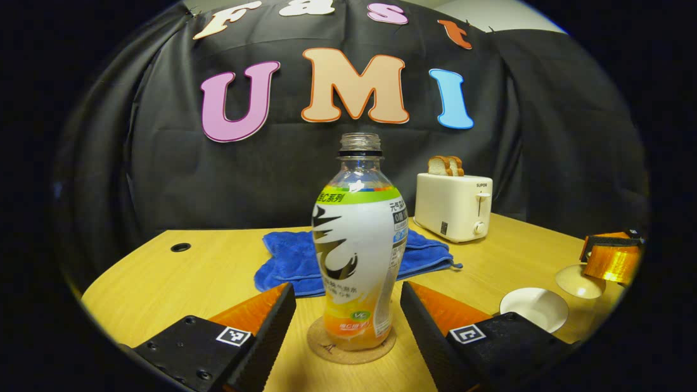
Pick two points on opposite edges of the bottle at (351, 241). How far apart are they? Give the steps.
Real size ~ 5.2 cm
Opposite edges: (314, 243), (406, 239)
Size in pixels = sqrt((406 - 314)**2 + (243 - 239)**2) = 92 px
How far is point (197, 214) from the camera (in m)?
0.524
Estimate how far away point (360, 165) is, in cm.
11.4
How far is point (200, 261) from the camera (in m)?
0.306
